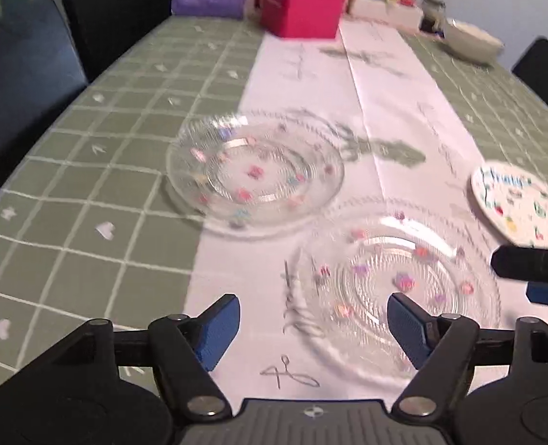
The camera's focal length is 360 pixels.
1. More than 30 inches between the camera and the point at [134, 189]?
nope
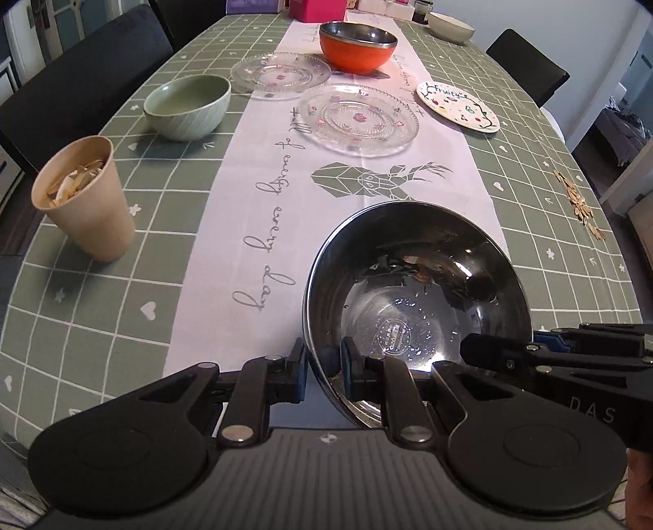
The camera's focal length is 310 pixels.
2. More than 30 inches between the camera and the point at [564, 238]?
nope
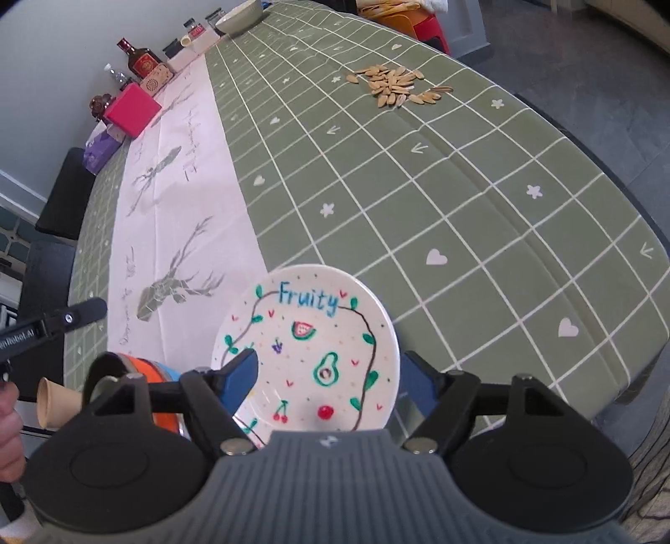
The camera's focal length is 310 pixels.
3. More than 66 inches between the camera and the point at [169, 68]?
nope
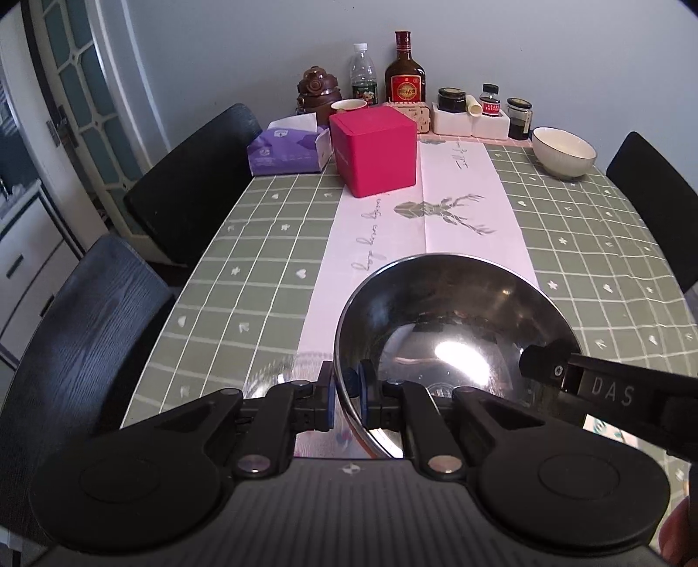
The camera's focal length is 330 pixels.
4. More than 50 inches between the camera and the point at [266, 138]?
nope
